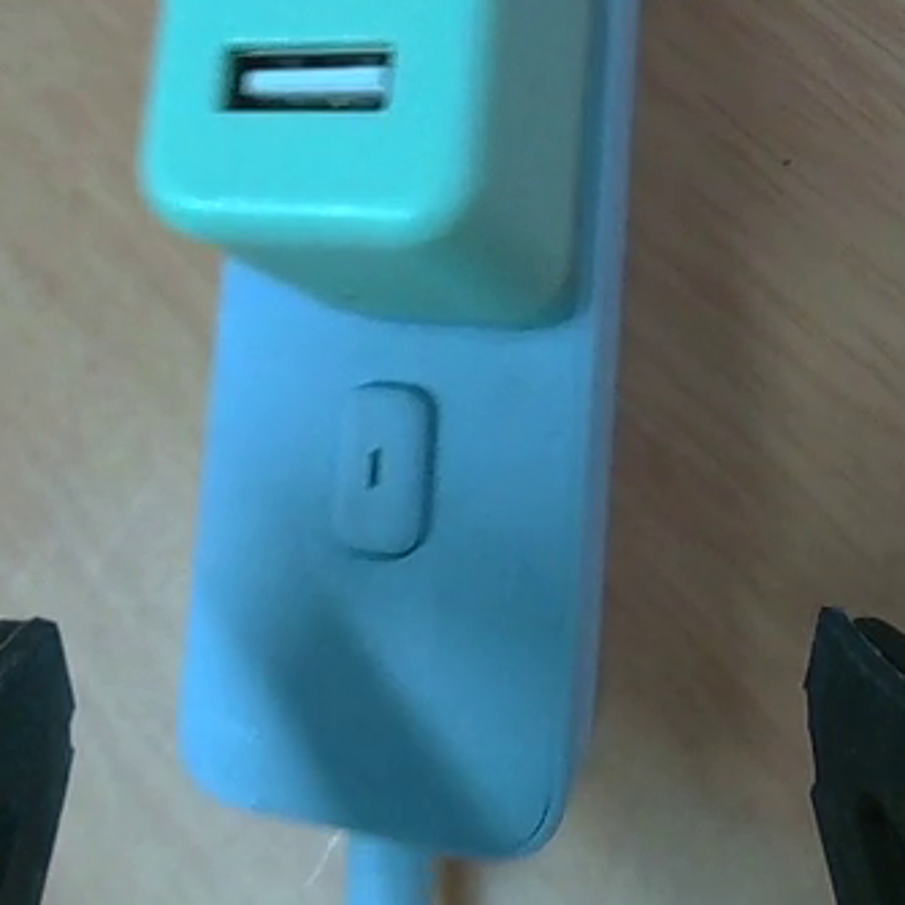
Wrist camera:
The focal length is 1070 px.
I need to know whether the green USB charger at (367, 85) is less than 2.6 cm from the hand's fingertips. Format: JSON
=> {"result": false}
